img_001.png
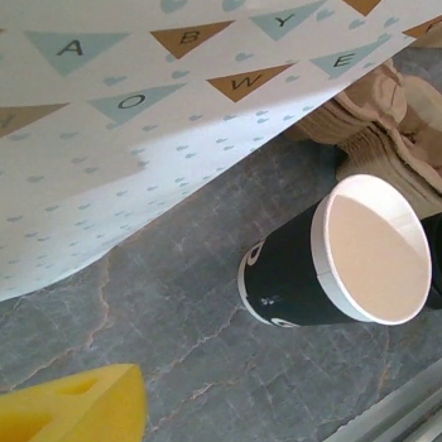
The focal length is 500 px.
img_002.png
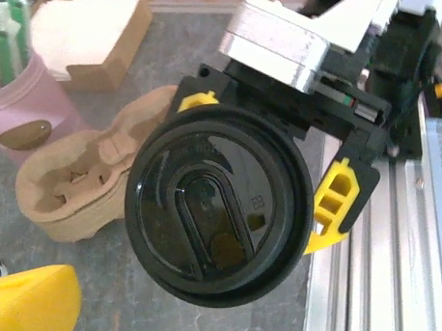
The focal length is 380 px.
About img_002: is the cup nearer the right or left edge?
Left
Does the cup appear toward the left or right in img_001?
Right
